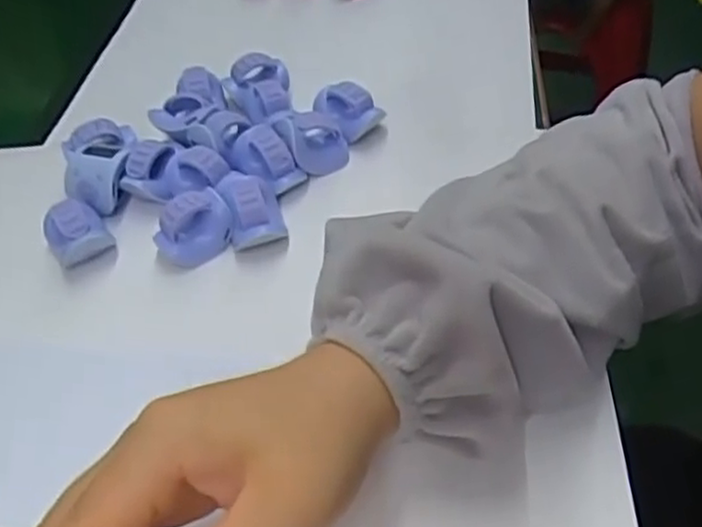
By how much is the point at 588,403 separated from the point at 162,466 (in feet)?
0.591

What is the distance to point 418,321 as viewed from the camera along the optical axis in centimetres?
25.2

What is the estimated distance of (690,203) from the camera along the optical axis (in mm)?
305

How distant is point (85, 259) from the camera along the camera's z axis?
39.3cm

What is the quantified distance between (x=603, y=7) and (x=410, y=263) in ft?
3.297

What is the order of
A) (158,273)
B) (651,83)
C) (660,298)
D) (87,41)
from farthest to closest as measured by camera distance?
(87,41), (158,273), (651,83), (660,298)

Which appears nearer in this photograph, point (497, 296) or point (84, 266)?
point (497, 296)

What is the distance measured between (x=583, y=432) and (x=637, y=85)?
0.169 metres

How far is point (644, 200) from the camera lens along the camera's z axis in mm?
297

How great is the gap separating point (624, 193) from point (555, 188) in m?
0.028

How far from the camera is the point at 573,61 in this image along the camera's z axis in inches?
48.71

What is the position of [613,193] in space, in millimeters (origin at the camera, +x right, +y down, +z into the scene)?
(108, -29, 294)

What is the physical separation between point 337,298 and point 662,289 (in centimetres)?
14.4

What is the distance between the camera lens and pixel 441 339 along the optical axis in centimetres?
24.8

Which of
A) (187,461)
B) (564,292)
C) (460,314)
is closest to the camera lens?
(187,461)

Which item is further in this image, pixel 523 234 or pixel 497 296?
pixel 523 234

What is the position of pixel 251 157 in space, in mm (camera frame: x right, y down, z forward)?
(-56, -60, 416)

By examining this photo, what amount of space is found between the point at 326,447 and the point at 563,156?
0.169 metres

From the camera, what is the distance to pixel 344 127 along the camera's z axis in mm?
435

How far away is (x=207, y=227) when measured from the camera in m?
0.384

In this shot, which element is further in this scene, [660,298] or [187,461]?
[660,298]

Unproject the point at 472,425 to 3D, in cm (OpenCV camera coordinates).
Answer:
(4.4, 5.9, 26.0)

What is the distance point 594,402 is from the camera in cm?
30.3
